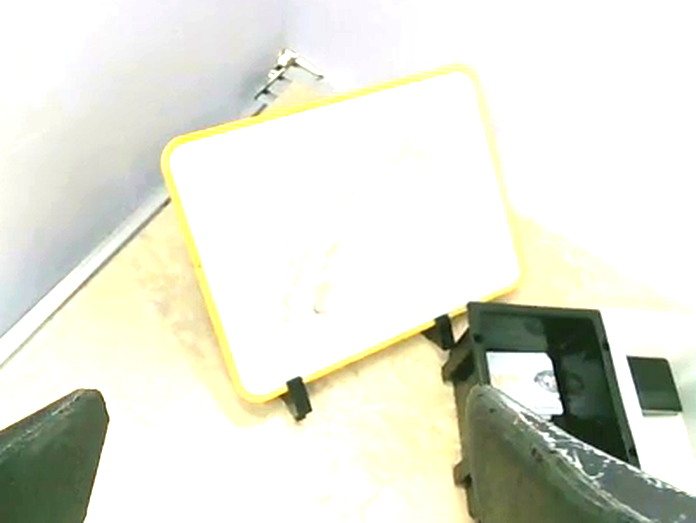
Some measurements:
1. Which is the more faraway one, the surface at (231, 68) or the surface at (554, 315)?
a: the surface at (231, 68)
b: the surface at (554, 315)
a: the surface at (231, 68)
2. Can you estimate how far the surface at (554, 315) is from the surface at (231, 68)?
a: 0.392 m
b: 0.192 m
a: 0.392 m
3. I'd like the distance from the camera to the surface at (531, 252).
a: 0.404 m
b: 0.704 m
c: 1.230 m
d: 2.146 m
b: 0.704 m
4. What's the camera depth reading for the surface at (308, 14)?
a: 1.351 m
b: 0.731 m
b: 0.731 m
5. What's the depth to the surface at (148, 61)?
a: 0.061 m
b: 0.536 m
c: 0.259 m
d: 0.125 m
b: 0.536 m
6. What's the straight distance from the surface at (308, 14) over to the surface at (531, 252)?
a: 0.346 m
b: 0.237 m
a: 0.346 m
